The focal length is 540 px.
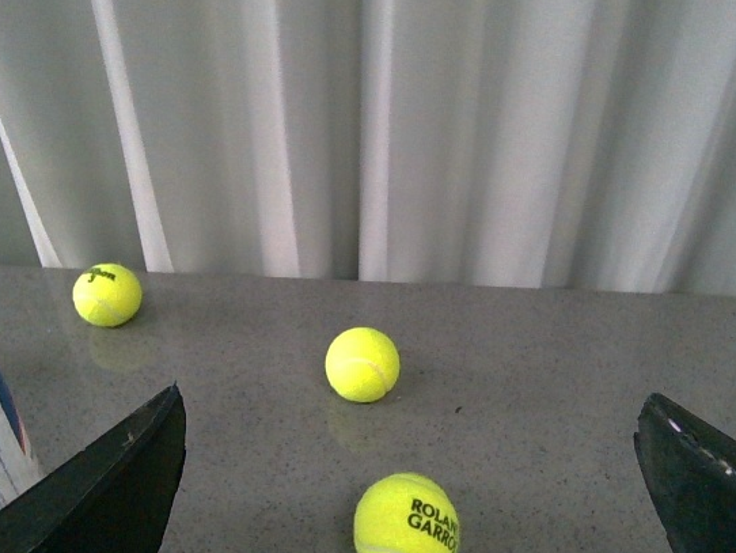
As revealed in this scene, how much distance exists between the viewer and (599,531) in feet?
1.282

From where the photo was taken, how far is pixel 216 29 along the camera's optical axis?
562mm

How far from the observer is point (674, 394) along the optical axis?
0.528 m

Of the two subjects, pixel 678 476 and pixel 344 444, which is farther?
pixel 344 444

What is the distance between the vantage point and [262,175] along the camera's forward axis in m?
0.635

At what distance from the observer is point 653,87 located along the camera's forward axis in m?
0.594

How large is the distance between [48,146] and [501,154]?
1.731 ft

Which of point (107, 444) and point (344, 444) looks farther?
point (344, 444)

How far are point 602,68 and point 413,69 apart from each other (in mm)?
206

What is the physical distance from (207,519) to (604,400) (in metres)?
0.372

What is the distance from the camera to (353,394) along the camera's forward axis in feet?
1.587

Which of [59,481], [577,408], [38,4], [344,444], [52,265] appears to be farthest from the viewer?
[52,265]

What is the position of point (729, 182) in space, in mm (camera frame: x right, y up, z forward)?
(436, 113, 656)

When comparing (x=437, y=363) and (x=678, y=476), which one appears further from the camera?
(x=437, y=363)

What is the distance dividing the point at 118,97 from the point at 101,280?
0.195 m

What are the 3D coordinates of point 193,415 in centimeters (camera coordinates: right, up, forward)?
(-15.7, -12.5, 48.0)

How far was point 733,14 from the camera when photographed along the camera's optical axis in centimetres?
52.7

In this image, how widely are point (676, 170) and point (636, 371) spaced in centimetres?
23.8

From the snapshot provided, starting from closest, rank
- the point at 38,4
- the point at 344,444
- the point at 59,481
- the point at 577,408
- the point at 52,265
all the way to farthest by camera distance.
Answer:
the point at 59,481, the point at 344,444, the point at 577,408, the point at 38,4, the point at 52,265

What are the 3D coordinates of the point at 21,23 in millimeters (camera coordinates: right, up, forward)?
(-361, 263, 553)

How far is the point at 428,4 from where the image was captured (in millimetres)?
541

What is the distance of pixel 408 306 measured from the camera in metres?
0.658

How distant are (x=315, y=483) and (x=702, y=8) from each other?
576mm
